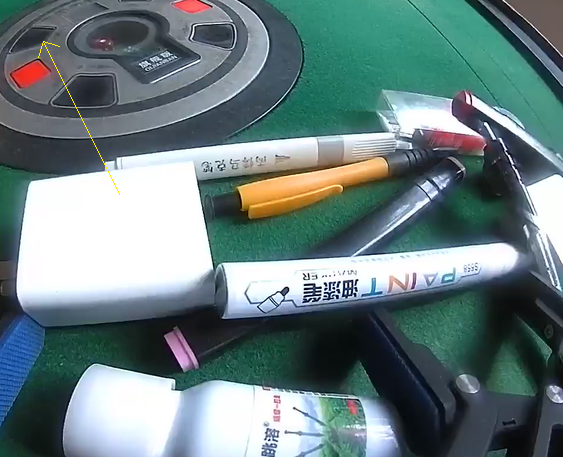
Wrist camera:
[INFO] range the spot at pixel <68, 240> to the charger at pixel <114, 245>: 1.4 centimetres
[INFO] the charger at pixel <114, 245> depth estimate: 9.1 centimetres
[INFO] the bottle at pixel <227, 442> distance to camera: 6.7 centimetres
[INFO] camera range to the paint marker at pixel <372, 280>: 10.1 centimetres
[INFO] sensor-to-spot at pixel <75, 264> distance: 8.5 centimetres
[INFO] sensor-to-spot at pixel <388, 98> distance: 16.9 centimetres
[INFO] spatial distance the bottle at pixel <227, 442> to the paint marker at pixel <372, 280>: 5.7 centimetres
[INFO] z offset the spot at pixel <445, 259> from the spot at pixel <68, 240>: 2.7 centimetres
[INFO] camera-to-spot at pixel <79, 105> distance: 15.0 centimetres
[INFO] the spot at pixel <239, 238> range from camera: 13.1 centimetres
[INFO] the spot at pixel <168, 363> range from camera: 10.3 centimetres
